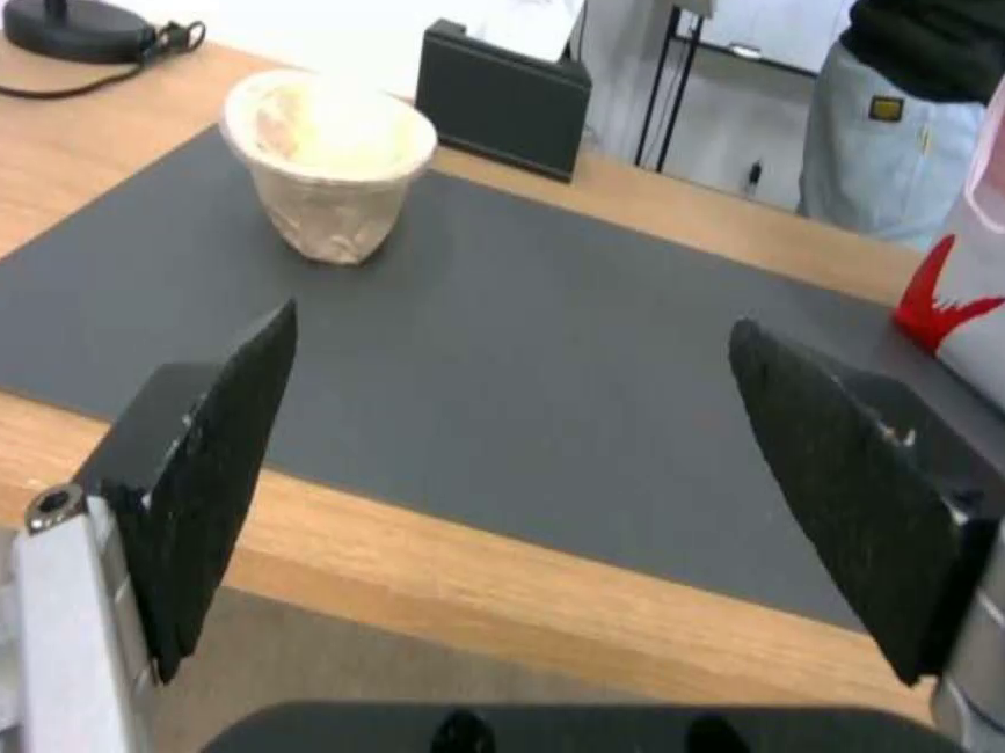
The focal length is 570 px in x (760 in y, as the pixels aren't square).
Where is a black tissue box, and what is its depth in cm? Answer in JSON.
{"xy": [502, 105], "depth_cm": 64.5}
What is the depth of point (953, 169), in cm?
101.3
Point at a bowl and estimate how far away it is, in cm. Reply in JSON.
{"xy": [332, 148], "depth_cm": 46.9}
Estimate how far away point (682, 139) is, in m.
2.749
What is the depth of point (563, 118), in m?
0.646
